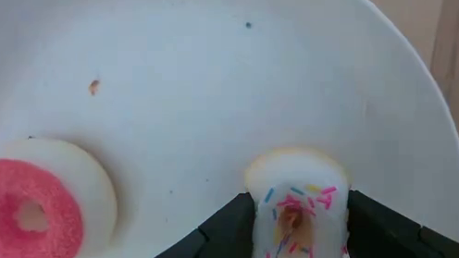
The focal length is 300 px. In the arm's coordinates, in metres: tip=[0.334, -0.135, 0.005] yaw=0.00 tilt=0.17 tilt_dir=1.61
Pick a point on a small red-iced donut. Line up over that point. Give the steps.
Small red-iced donut: at (31, 214)
Going straight down, the gripper lands at: (295, 198)
Gap right in the picture ≈ -0.094 m
Gap up in the picture ≈ -0.003 m
Picture right, in the arm's axes = (cos(yaw), sin(yaw)) = (cos(0.00), sin(0.00)) = (1.000, 0.000)
Picture up, in the arm's axes = (-sin(yaw), cos(yaw)) = (0.000, 1.000)
Move = gap right × picture right + gap up × picture up = -0.094 × (1.000, 0.000) + (-0.003) × (0.000, 1.000) = (-0.094, -0.003) m
New position = tip + move = (0.334, -0.135) + (-0.094, -0.003) = (0.240, -0.138) m
Distance to move = √((-0.094)² + (-0.003)²) = 0.094 m
Lined up before the move (within 0.02 m)? 0.094 ≥ 0.02, so no
